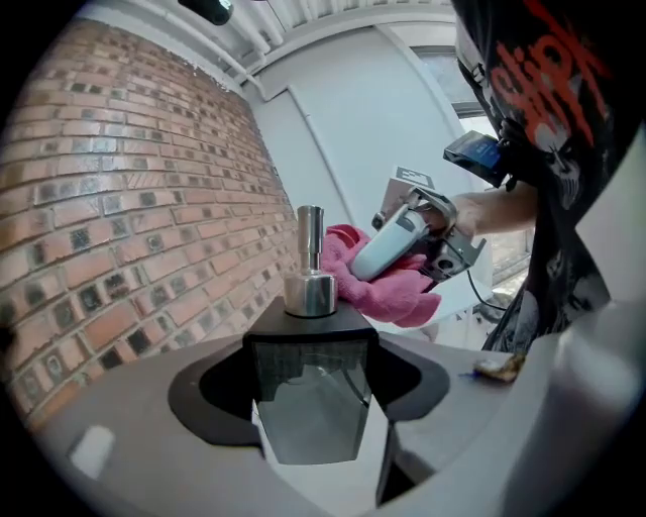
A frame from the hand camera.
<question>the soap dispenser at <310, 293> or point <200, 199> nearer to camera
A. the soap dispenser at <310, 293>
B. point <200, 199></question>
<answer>A. the soap dispenser at <310, 293></answer>
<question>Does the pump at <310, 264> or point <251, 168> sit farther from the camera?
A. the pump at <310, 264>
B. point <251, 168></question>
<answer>B. point <251, 168></answer>
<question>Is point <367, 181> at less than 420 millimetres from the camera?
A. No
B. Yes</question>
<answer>A. No</answer>
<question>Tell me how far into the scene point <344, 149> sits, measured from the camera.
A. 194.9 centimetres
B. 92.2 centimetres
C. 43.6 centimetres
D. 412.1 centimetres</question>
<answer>B. 92.2 centimetres</answer>
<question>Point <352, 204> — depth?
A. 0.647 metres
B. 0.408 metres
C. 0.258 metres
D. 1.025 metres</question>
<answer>D. 1.025 metres</answer>
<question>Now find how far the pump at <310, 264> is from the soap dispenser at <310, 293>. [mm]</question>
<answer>19 millimetres</answer>
